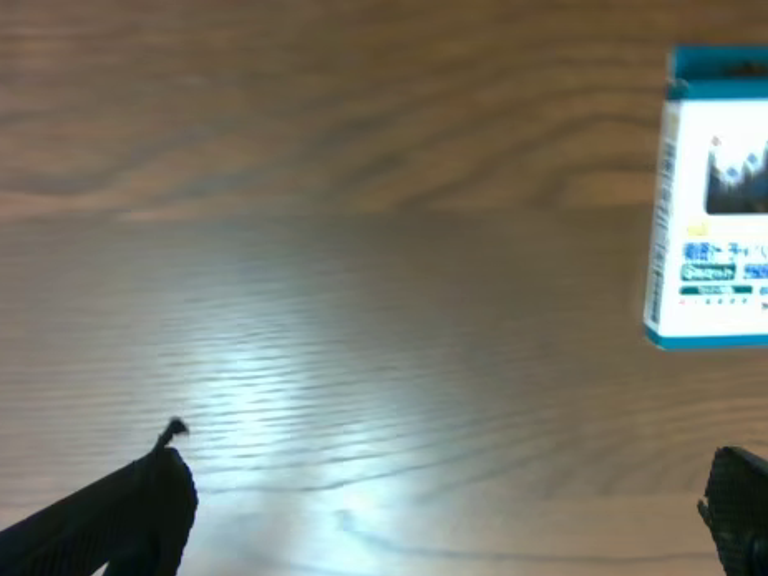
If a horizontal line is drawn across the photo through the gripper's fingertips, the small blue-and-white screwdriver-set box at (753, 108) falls above it.
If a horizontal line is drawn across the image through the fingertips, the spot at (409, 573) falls below it.
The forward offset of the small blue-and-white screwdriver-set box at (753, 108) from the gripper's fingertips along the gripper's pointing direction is 188 millimeters.
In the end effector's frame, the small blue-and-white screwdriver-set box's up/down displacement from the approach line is 48 millimeters up.
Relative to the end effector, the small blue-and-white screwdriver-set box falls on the right.
